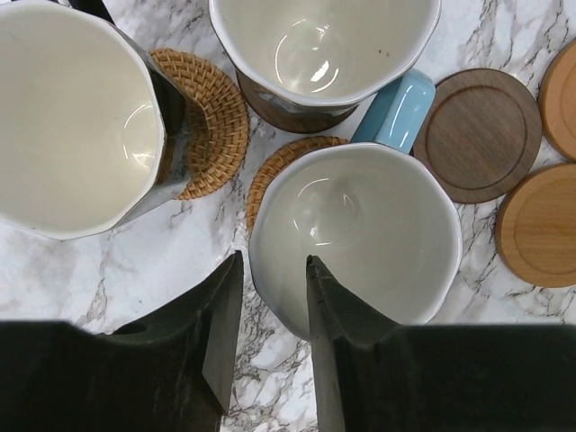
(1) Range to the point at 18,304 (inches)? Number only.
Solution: 10.5
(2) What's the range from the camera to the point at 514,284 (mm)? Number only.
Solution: 263
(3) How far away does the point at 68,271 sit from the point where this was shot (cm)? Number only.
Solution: 26.1
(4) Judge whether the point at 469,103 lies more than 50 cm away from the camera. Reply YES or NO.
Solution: NO
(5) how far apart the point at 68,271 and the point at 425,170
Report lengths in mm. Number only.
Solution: 259
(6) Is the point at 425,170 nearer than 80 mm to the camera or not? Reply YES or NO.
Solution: NO
